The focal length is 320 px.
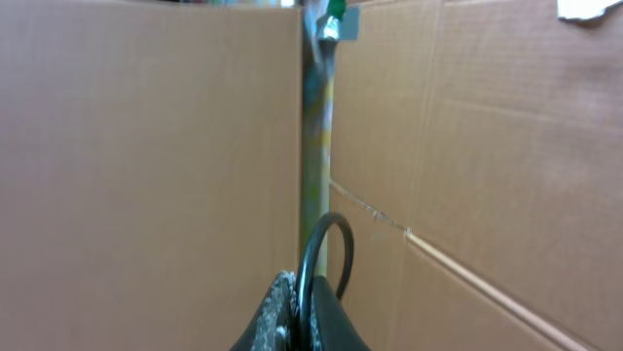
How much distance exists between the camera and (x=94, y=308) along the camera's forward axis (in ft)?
1.672

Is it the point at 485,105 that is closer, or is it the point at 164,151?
the point at 485,105

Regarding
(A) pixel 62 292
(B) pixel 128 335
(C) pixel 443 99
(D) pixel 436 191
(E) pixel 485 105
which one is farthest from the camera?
(B) pixel 128 335

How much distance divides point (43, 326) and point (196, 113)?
403 mm

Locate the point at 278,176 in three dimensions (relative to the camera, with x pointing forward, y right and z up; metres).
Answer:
(0.590, -0.055, -0.005)

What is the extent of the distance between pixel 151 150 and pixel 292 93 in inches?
9.68

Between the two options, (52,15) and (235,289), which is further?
(235,289)

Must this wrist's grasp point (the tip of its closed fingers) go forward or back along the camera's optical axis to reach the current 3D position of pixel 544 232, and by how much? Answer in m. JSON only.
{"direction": "forward", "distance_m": 0.202}

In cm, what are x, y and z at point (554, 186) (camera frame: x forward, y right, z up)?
(28.5, 22.4, -1.1)

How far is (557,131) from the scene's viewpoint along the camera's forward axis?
276mm

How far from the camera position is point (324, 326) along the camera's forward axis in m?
0.064

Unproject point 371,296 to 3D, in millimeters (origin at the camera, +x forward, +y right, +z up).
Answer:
(572, 114, -223)

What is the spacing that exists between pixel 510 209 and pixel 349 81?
0.318 metres

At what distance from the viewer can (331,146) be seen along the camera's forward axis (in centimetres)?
61.5

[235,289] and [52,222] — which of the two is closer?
[52,222]

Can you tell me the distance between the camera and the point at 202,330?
620 millimetres

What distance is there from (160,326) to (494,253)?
0.563 metres

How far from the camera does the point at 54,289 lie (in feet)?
1.554

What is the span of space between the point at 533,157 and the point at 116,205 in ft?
1.772

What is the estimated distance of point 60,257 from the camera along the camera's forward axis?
1.522ft

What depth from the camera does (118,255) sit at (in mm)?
501

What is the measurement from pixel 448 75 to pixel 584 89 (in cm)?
13.5

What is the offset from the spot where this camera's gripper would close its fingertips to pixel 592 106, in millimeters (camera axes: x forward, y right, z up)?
(158, 230, 89)

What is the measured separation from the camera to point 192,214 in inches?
21.10

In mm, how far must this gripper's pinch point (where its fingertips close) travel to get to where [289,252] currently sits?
581

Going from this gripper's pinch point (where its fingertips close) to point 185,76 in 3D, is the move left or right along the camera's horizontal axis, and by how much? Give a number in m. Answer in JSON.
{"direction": "left", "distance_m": 0.181}

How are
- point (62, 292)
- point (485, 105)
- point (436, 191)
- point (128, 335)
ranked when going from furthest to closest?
point (128, 335) > point (62, 292) > point (436, 191) > point (485, 105)
